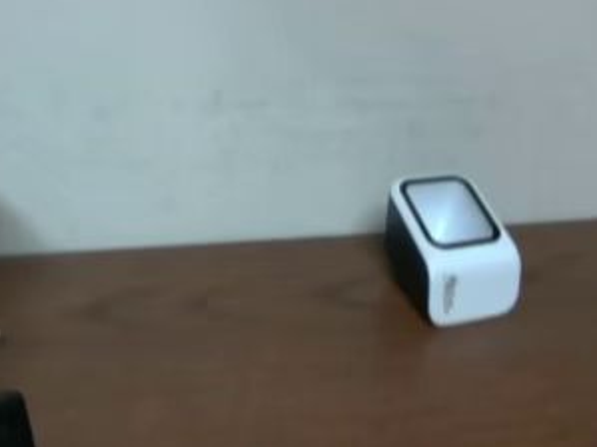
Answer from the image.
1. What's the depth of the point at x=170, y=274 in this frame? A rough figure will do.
60 cm
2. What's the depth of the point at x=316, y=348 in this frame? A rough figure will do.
52 cm
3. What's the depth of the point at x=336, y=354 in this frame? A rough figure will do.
51 cm
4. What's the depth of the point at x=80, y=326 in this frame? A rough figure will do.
53 cm
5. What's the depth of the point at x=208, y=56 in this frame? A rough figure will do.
57 cm
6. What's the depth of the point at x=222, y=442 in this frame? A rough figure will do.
43 cm
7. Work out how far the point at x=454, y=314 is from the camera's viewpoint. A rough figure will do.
54 cm
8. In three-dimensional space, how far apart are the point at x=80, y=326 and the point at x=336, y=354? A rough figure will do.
20 cm
